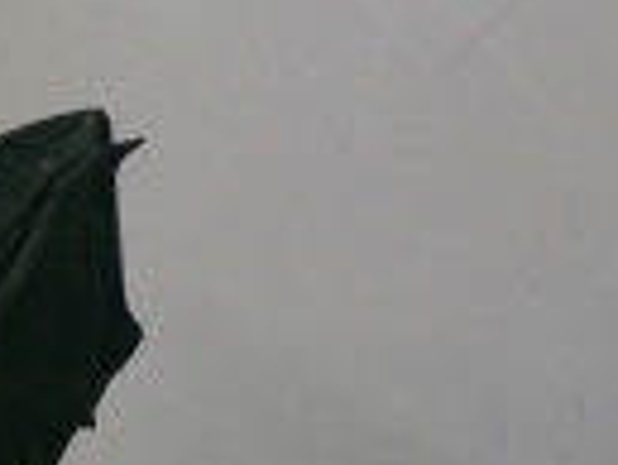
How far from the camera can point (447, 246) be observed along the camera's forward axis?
19.4 cm

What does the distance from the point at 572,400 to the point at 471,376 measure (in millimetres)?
17

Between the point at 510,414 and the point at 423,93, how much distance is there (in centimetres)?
8.6

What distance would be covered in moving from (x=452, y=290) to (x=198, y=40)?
107mm

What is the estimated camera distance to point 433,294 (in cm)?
18.7

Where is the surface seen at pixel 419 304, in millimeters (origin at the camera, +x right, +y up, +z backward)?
(20, -13, -186)

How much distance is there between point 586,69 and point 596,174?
3.4 centimetres

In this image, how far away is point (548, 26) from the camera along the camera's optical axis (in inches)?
9.30

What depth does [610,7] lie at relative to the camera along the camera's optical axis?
0.237 meters

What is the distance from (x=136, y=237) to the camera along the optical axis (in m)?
0.212

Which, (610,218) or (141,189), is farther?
(141,189)

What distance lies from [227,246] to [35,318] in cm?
12.6

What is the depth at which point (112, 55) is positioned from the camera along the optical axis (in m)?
0.262

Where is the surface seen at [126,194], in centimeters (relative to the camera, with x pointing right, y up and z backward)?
(-3.8, 0.8, -22.3)

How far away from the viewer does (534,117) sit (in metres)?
0.215

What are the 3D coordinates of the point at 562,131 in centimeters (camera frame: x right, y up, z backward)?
(5.2, 2.1, -21.0)

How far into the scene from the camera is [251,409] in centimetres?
17.7

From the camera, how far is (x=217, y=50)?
0.834 ft

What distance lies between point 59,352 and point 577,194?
0.133m
